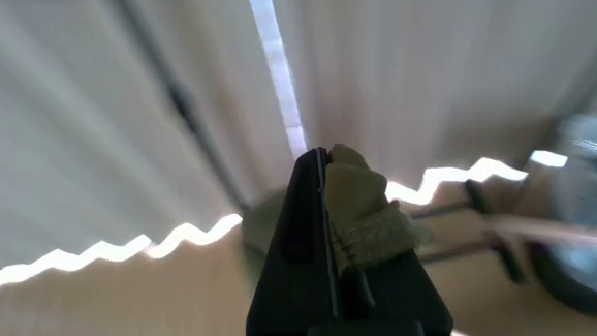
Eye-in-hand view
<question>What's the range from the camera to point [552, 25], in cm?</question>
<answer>That's 76.7 cm.</answer>
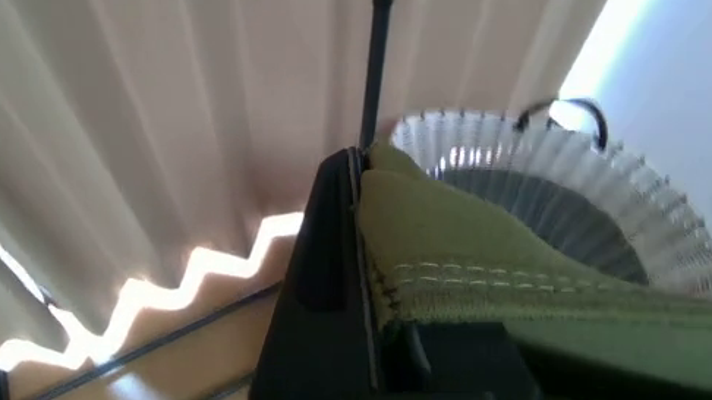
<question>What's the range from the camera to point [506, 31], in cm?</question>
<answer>That's 104.5 cm.</answer>
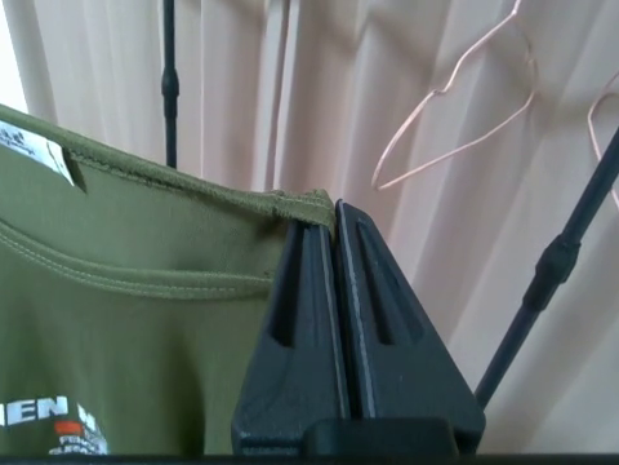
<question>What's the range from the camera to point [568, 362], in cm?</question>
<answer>That's 71.8 cm.</answer>
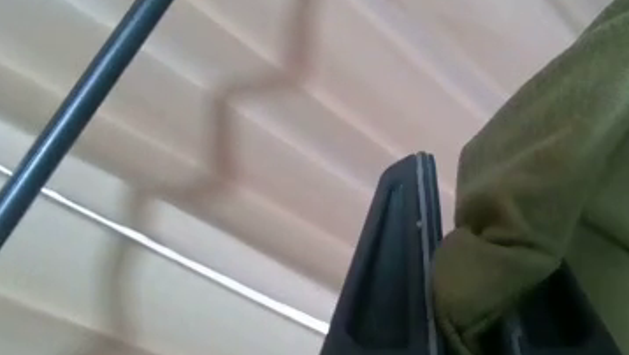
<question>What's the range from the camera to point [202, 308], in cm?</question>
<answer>That's 71.8 cm.</answer>
